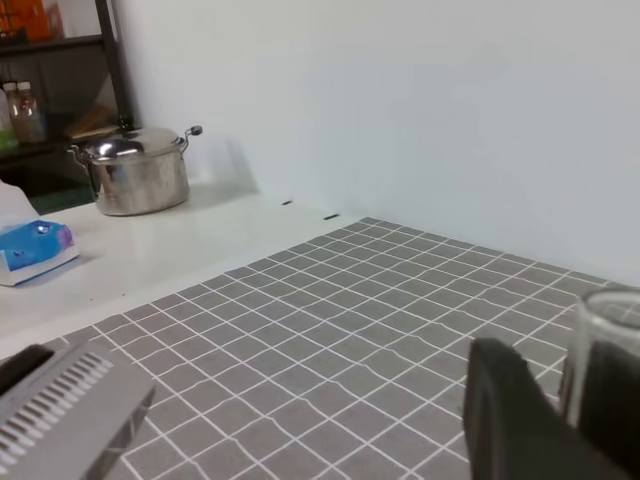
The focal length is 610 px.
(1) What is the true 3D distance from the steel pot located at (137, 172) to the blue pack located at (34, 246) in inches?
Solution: 11.2 inches.
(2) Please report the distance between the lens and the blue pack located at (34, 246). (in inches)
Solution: 37.4 inches.
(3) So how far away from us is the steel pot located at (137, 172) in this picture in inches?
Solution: 46.3 inches.
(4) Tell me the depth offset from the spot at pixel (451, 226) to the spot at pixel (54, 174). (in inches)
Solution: 37.2 inches.
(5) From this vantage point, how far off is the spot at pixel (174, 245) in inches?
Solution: 40.1 inches.
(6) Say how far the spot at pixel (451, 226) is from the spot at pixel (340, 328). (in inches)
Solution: 12.3 inches.
